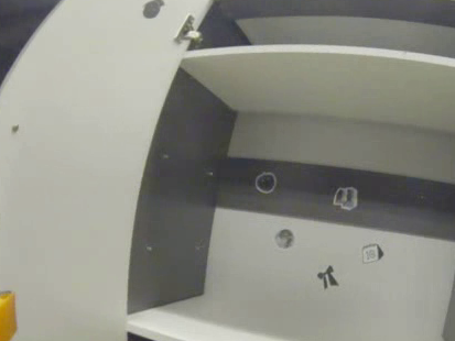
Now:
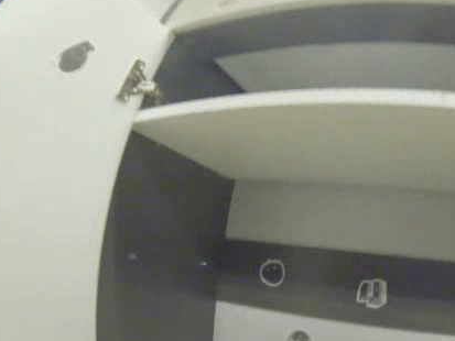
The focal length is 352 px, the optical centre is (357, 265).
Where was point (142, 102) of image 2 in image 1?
[189, 46]
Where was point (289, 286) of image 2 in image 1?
[278, 193]
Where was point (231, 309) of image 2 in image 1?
[228, 213]
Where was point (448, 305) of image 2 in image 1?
[405, 210]
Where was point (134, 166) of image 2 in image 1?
[176, 93]
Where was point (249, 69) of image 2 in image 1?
[261, 29]
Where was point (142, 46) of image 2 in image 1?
[194, 5]
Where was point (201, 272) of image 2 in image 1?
[207, 181]
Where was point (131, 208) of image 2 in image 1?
[170, 122]
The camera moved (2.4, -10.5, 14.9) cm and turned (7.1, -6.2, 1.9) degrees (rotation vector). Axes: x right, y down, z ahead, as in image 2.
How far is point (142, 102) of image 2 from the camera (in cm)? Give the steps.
Match in image 1: (189, 46)
Lens distortion: too large to triangulate
Depth ≈ 31.2 cm
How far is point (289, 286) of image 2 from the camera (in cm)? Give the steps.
Match in image 1: (278, 193)
Lens distortion: too large to triangulate
Depth ≈ 54.4 cm
